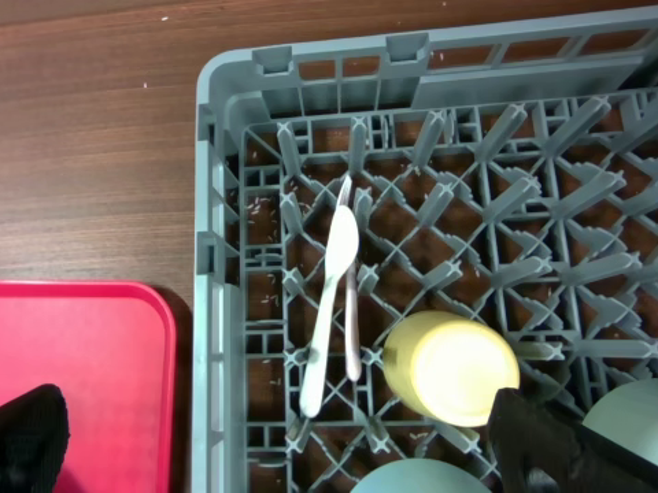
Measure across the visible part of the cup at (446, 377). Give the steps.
Actual size: about 5.6 cm
Endpoints: (432, 416), (468, 320)
Size in the image = sqrt((468 - 432)^2 + (416 - 320)^2) = 103 px
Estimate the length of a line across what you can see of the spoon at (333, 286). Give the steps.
Actual size: about 15.3 cm
Endpoints: (306, 415), (350, 210)
Size in the image = sqrt((350 - 306)^2 + (415 - 210)^2) = 210 px
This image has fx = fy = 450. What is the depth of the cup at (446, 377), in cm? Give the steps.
Depth = focal length * actual size / size in the image = 450 * 5.6 / 103 = 24.5 cm
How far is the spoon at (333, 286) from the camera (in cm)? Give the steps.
Depth = focal length * actual size / size in the image = 450 * 15.3 / 210 = 32.8 cm
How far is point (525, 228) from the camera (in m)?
0.355
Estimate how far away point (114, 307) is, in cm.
39.4
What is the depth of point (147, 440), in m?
0.366
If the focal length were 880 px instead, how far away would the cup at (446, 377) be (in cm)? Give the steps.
Depth = focal length * actual size / size in the image = 880 * 5.6 / 103 = 47.8 cm
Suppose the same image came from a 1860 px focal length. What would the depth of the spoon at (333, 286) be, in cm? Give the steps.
Depth = focal length * actual size / size in the image = 1860 * 15.3 / 210 = 135.5 cm
